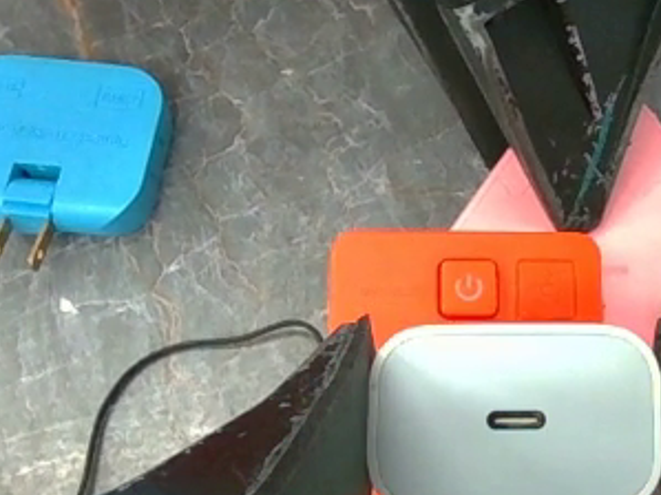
Find the depth of the surface at (202,330). Answer in a sentence. Answer: From the lens, the surface at (202,330) is about 12.1 inches away.
Is the surface at (226,270) more distant from the camera than 7 inches? True or false? Answer: true
What's the depth of the surface at (58,40) in this frame? Answer in a sentence. Answer: The depth of the surface at (58,40) is 14.0 inches.
How far does the camera sit from the surface at (129,20)? Answer in a sentence. Answer: From the viewpoint of this photo, the surface at (129,20) is 14.1 inches away.
